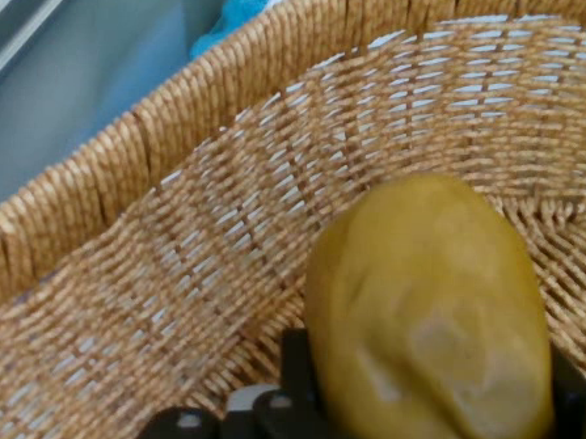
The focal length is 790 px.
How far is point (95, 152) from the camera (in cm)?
19.3
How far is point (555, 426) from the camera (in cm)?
15.0
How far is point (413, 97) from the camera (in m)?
0.255
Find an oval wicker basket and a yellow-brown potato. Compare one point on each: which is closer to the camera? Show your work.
Oval wicker basket: at (131, 286), depth ≈ 22.4 cm
Yellow-brown potato: at (426, 311), depth ≈ 14.8 cm
Depths: 14.8 < 22.4
Answer: yellow-brown potato
